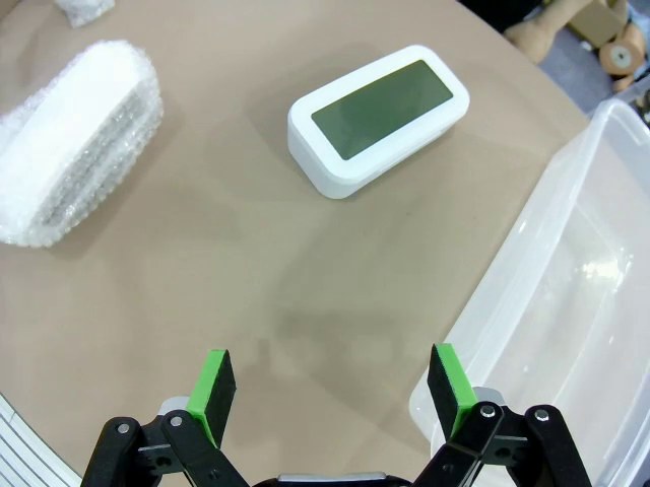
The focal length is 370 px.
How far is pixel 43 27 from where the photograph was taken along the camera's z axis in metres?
0.258

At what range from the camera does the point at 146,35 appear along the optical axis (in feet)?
0.899

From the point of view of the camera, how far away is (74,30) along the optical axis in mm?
264

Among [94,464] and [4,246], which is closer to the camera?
[94,464]

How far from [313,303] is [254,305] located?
0.042 metres

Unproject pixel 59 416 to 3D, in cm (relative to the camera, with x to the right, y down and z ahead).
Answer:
(-21.3, 13.2, 22.0)

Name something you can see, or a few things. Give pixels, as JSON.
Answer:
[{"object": "clear bin", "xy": [569, 294]}]

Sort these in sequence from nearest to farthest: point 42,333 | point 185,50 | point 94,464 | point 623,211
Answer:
point 94,464, point 42,333, point 185,50, point 623,211

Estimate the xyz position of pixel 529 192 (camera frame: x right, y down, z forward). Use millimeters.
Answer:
(191, -55, 308)

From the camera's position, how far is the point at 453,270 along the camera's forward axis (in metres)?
0.284

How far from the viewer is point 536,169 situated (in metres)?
0.314

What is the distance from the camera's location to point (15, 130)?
0.167 meters

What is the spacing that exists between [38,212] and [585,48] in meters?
2.098

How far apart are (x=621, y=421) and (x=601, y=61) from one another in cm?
182.2

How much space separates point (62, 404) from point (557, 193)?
1.339ft

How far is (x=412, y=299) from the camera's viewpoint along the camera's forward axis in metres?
0.276

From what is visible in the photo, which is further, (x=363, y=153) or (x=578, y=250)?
(x=578, y=250)

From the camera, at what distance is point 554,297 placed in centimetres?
29.6
